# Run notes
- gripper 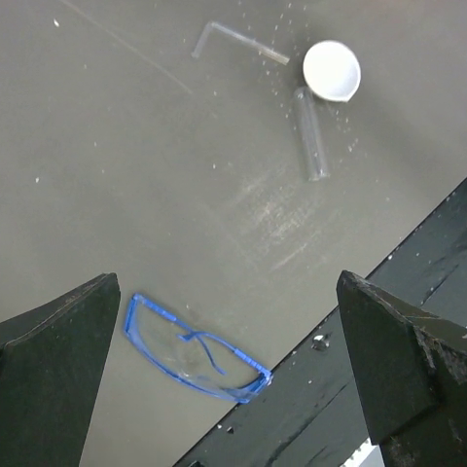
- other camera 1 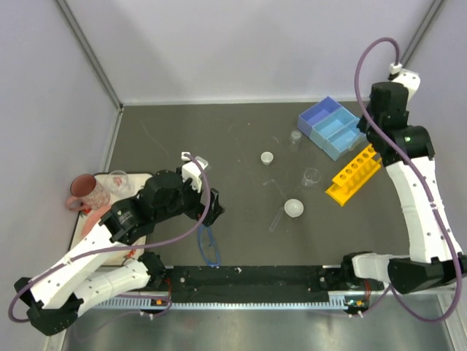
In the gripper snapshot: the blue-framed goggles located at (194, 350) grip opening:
5.2 cm.
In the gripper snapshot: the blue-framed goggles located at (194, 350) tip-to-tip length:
14.5 cm.
